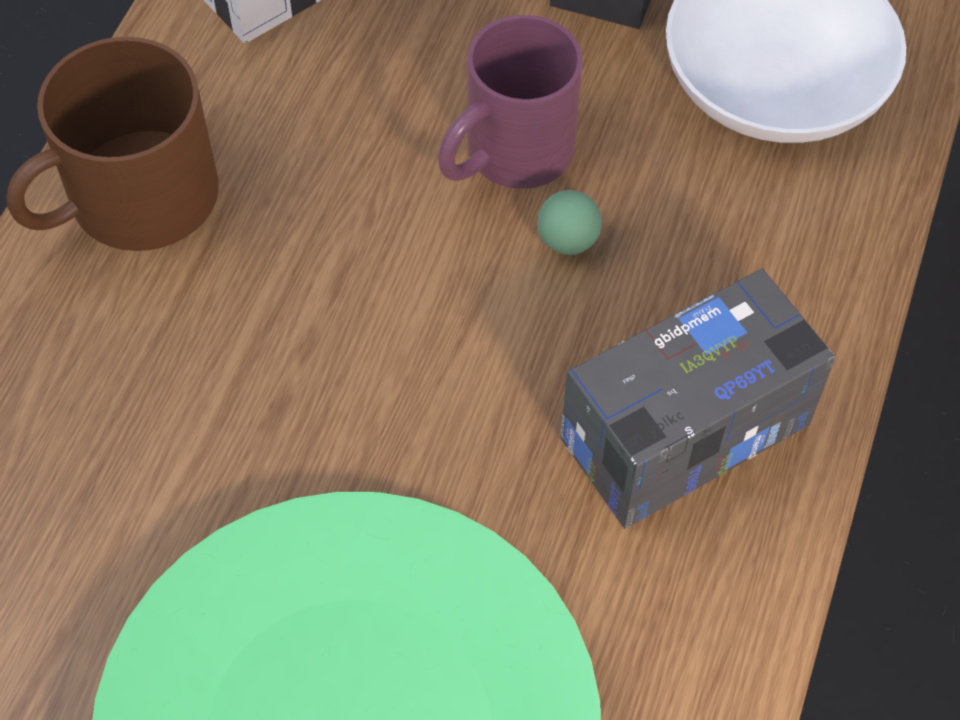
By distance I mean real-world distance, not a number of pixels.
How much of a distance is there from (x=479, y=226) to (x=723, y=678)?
1.028 feet

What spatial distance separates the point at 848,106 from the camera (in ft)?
3.394

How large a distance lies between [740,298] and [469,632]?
0.753ft

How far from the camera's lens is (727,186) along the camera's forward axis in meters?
1.015

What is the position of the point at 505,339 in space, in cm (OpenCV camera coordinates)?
(1.5, -1.2, 95.8)

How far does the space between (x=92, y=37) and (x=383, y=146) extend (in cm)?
131.4

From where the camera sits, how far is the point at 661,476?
0.862 meters

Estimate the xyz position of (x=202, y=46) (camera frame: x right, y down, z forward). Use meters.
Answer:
(-0.181, -0.205, 1.070)

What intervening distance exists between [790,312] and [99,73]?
16.91 inches

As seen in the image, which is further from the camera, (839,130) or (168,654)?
(839,130)

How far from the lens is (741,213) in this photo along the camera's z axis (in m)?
1.005

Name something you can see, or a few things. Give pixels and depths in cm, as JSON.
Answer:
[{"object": "box", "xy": [693, 396], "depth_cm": 85.1}]

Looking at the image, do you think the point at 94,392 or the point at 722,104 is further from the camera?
the point at 722,104

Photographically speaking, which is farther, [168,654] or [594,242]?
[594,242]

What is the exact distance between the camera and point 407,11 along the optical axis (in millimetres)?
1087

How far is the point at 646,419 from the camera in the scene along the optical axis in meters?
0.844

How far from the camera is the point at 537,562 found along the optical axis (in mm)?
887

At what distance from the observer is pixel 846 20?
3.481 feet
